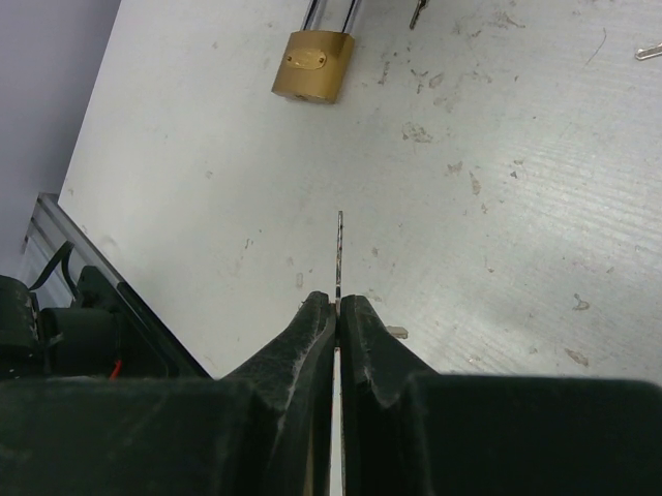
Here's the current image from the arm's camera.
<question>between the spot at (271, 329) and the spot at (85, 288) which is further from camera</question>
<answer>The spot at (85, 288) is deeper.</answer>
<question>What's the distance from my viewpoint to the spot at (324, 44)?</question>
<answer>Roughly 296 mm from the viewpoint.</answer>
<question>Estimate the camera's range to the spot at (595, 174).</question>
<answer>202 mm or so.</answer>
